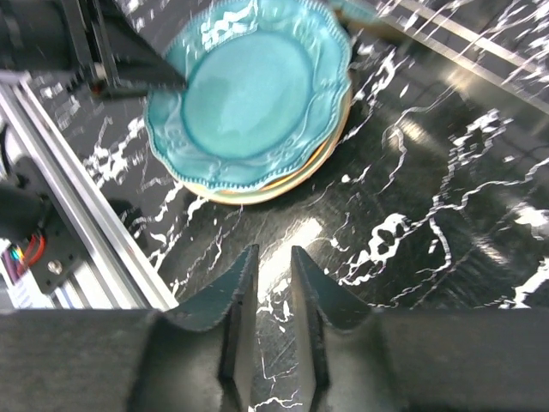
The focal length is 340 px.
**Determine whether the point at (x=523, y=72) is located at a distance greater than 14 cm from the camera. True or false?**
true

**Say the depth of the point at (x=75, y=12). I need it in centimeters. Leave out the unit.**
25.5

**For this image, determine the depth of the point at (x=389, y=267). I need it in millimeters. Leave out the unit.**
270

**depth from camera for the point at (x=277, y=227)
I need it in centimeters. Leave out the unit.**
31.1

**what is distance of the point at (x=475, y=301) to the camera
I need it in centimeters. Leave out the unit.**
24.4

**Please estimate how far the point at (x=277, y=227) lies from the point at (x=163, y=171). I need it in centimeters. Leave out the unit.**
15.3

